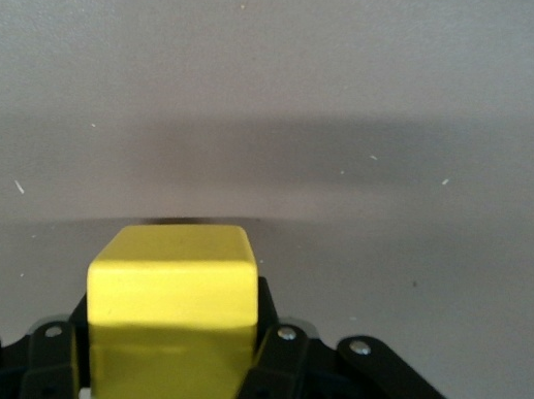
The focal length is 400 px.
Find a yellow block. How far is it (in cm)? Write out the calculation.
Pixel: (174, 288)
Edge pixels: (88, 311), (256, 311)
Apparent span = 256 − 88 = 168 px
Real span ≈ 5.0 cm
Distance from the camera = focal length × real span / apparent span = 400 × 5.0 / 168 = 11.9 cm
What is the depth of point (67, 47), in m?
0.162
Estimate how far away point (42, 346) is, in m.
0.108
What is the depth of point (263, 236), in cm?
18.4
